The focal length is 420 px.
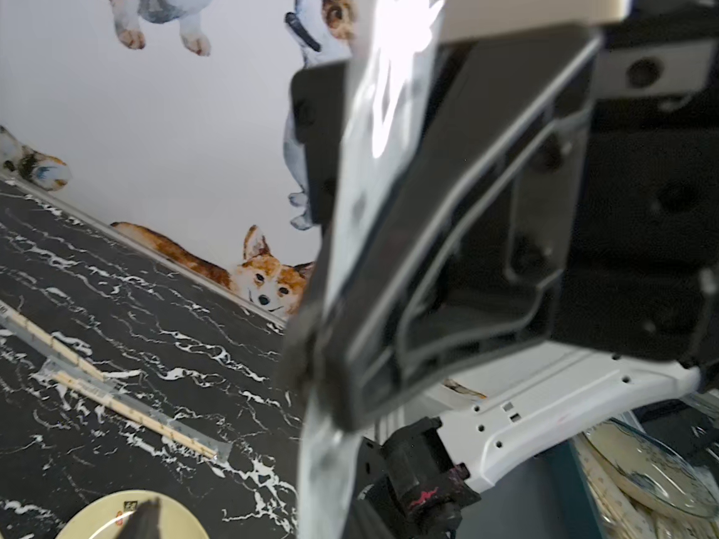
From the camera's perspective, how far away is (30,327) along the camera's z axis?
0.412 m

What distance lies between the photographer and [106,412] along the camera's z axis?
1.306 feet

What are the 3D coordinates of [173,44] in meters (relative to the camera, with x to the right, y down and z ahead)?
(-0.257, -0.292, 0.547)

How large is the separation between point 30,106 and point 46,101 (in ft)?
0.114

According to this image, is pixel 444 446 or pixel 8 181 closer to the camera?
pixel 444 446

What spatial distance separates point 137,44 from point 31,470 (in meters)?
0.522

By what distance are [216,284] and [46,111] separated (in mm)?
382

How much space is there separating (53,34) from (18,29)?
0.191 ft

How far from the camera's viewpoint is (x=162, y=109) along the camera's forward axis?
584mm

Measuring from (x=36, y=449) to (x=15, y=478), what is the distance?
30 mm

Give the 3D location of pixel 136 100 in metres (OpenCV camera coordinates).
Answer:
(-0.332, -0.239, 0.578)

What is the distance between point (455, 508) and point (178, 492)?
0.262m

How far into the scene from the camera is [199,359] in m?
0.522

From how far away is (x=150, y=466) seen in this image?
38.8 cm

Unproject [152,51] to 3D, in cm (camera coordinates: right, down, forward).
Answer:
(-29.0, -28.9, 54.9)

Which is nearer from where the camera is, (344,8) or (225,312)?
(344,8)

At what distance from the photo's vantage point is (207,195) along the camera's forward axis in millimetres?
642

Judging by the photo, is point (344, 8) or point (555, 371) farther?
point (344, 8)

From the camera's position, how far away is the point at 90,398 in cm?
39.8

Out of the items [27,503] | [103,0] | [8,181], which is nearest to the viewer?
[27,503]

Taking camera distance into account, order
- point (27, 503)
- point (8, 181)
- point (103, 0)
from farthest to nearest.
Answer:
point (8, 181) → point (103, 0) → point (27, 503)

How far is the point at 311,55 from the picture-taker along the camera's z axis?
555 millimetres

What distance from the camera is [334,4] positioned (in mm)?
531
